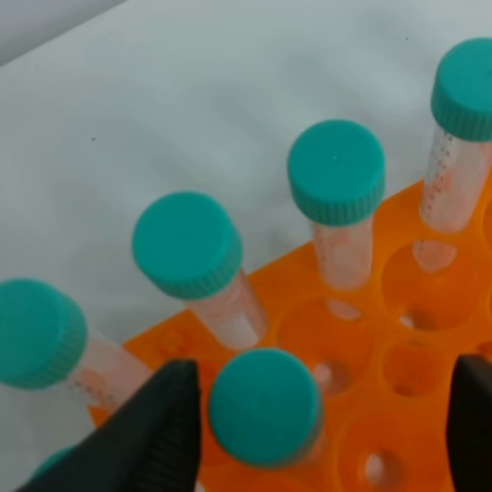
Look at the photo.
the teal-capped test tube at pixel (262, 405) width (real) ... 20 millimetres
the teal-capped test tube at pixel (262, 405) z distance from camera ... 105 millimetres
